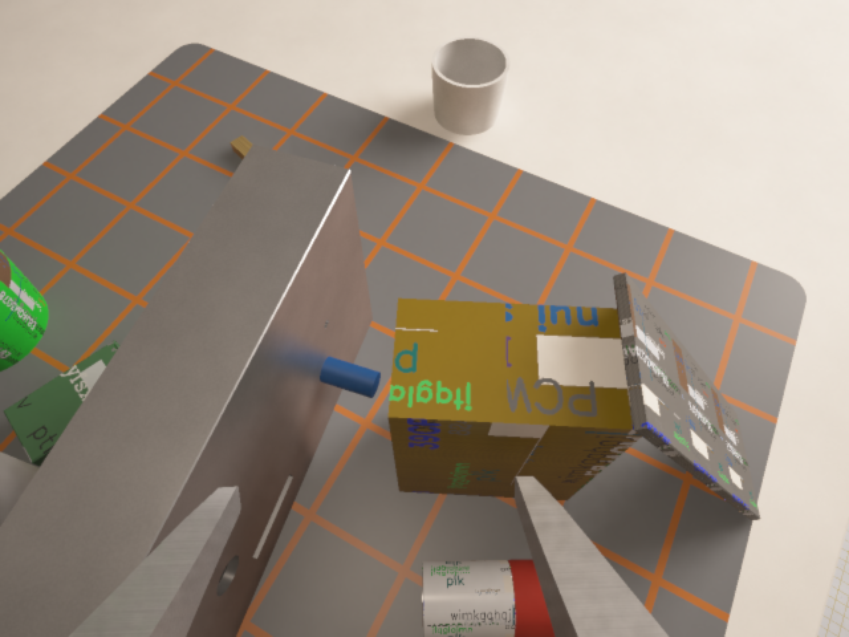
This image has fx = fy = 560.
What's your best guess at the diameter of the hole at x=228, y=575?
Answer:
About 1.6 centimeters
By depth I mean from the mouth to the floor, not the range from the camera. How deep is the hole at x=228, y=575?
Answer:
About 0.4 centimeters
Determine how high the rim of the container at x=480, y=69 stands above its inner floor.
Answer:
About 4.3 centimeters
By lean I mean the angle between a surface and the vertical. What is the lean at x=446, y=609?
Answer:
About 74°
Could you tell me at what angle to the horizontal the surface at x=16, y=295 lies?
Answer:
About 86°
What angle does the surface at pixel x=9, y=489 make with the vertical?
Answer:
About 0°
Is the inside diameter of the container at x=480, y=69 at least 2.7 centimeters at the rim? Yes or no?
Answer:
Yes
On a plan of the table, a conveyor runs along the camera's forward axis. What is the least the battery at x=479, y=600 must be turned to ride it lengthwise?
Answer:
About 88°
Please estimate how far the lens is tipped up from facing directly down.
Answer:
About 29°
